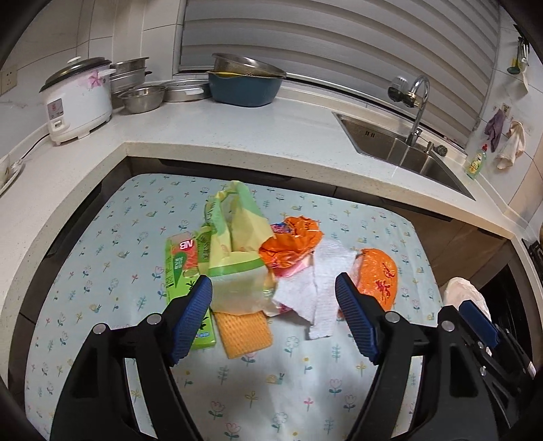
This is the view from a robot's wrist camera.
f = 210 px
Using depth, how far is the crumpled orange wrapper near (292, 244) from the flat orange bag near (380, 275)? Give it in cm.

14.4

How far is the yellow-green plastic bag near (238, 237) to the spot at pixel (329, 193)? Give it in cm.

29.8

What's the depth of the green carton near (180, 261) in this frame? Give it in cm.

25.1

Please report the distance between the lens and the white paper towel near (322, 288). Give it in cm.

23.2

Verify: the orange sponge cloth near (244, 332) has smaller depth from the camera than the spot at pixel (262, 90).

yep

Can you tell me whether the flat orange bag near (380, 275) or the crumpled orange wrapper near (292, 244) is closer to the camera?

crumpled orange wrapper

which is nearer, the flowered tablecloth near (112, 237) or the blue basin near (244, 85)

flowered tablecloth

